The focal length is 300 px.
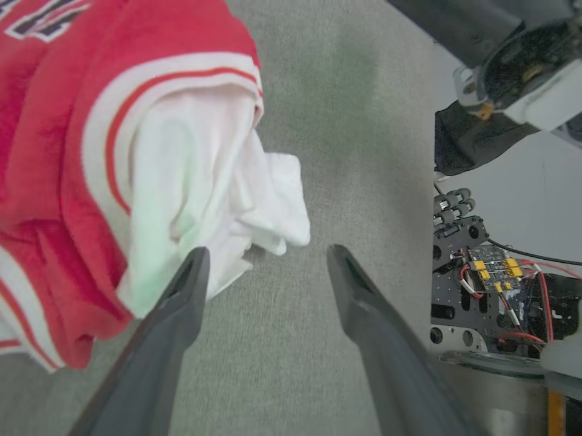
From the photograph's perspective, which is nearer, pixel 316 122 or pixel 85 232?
pixel 85 232

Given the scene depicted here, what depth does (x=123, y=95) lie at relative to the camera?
91 millimetres

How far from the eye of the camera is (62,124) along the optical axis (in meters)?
0.094

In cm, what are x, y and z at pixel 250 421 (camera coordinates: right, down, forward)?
(-2.4, 12.0, 17.6)

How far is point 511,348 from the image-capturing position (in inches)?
23.25

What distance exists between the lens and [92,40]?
0.098 meters

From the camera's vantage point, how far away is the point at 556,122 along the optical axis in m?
0.152

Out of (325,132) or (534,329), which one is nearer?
(325,132)

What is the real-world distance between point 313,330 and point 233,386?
63 mm

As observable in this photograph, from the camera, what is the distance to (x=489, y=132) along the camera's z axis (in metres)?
0.591

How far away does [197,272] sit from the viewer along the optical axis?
3.44 inches

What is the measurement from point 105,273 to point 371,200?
20.6 cm

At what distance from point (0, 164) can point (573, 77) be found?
0.769 ft

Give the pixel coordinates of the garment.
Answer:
(36, 152)

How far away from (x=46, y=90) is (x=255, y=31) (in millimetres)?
176

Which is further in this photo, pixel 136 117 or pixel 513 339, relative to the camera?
pixel 513 339

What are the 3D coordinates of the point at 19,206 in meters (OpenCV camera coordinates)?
(-0.089, -0.004, 0.090)

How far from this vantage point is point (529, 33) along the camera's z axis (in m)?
0.125
